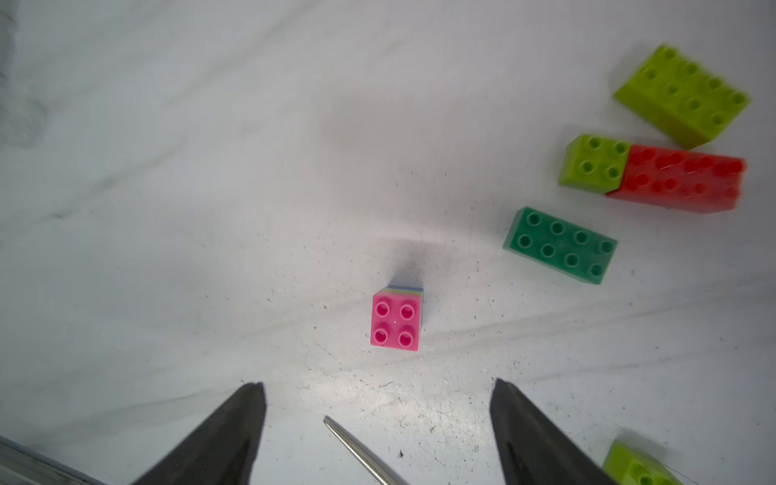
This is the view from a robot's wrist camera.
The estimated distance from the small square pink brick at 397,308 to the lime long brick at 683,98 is 237 millimetres.
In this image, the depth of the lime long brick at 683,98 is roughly 185 millimetres.
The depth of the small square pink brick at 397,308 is 183 millimetres.
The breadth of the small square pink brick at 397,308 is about 33 millimetres.
